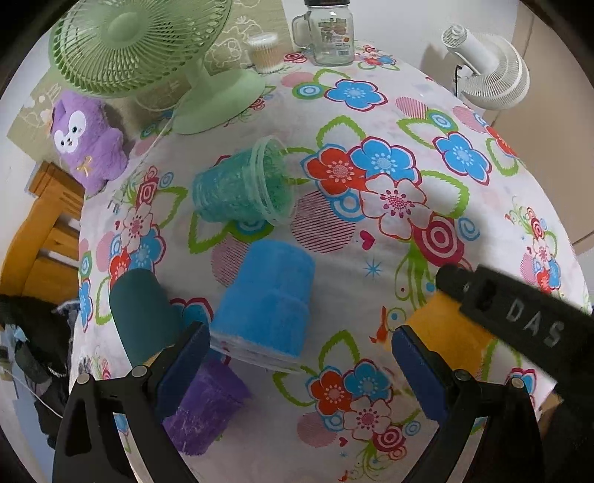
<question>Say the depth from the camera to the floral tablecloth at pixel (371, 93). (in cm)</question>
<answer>25.7 cm</answer>
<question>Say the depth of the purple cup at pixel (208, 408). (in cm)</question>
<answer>12.6 cm</answer>
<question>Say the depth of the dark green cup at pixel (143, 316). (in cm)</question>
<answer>15.8 cm</answer>
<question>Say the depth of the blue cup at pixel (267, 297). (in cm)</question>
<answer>13.7 cm</answer>
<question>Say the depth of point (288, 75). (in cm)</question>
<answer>30.0 cm</answer>
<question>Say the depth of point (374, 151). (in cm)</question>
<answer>22.3 cm</answer>
